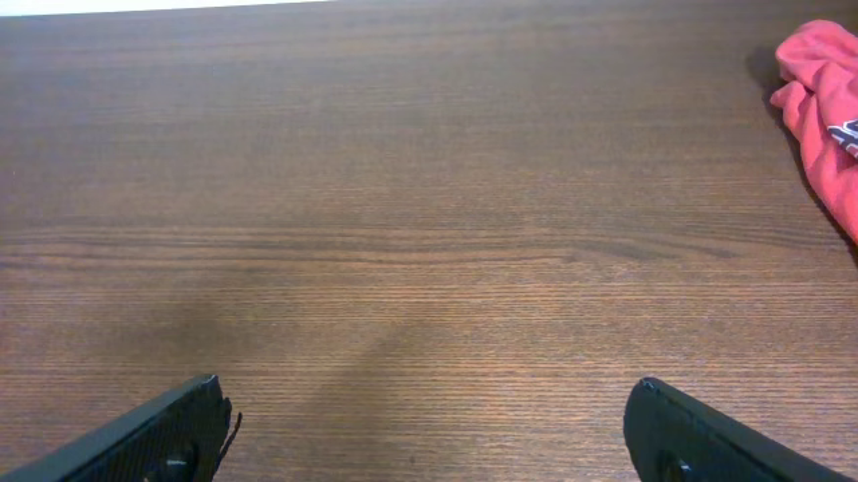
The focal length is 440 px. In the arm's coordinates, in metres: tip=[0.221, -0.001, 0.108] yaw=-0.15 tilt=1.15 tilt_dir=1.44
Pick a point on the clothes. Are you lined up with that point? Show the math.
Clothes: at (819, 99)
Where the gripper would land if it went straight down: below the picture
Offset right in the picture ~ 0.298 m
Offset up in the picture ~ 0.266 m
Picture right, in the arm's axes = (cos(yaw), sin(yaw)) = (cos(-0.15), sin(-0.15)) = (0.989, -0.149)
Picture up, in the arm's axes = (-sin(yaw), cos(yaw)) = (0.149, 0.989)
Move = offset right * picture right + offset up * picture up = 0.298 * (0.989, -0.149) + 0.266 * (0.149, 0.989) = (0.334, 0.219) m
Goal = tip + move = (0.221, -0.001) + (0.334, 0.219) = (0.555, 0.218) m
Distance to move = sqrt(0.334**2 + 0.219**2) = 0.399 m
Lined up (within 0.02 m)? 0.399 >= 0.02, so no
